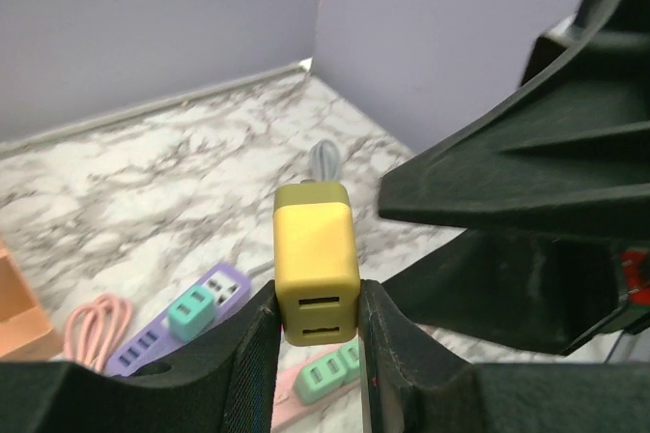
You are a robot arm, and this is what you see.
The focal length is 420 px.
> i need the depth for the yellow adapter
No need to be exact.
132 millimeters
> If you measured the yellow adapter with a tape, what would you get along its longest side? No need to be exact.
55 millimeters
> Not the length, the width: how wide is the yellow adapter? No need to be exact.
25 millimeters
